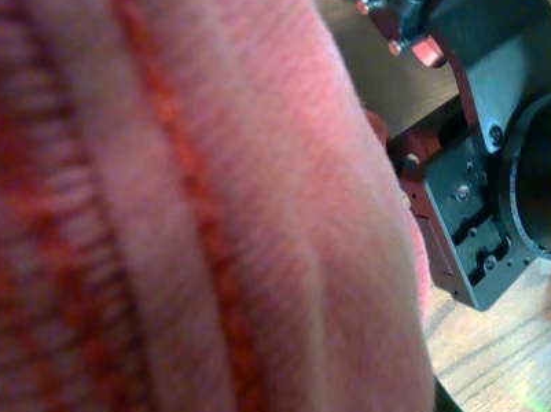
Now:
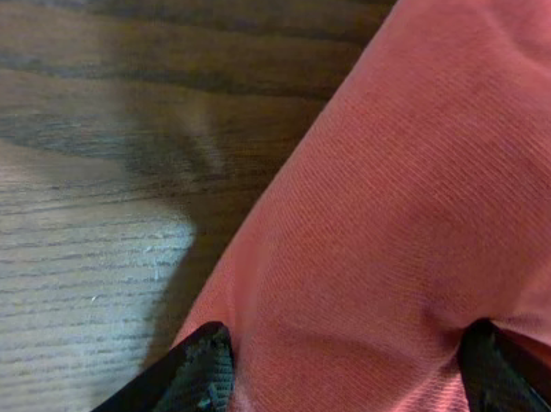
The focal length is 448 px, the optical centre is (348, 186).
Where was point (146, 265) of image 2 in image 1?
out of view
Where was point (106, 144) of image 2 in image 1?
out of view
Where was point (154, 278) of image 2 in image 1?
out of view
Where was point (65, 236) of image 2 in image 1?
out of view
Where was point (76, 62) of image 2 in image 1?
out of view
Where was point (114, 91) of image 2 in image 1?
out of view
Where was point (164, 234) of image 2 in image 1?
out of view
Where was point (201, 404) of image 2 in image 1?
on the gripper
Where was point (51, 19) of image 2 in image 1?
out of view
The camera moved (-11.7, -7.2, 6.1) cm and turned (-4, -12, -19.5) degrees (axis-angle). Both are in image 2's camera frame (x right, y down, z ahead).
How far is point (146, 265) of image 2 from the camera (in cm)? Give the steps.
In image 1: out of view, so can't triangulate
Estimated depth ≈ 11.9 cm
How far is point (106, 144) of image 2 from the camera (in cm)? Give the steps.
In image 1: out of view, so can't triangulate
Estimated depth ≈ 10.8 cm
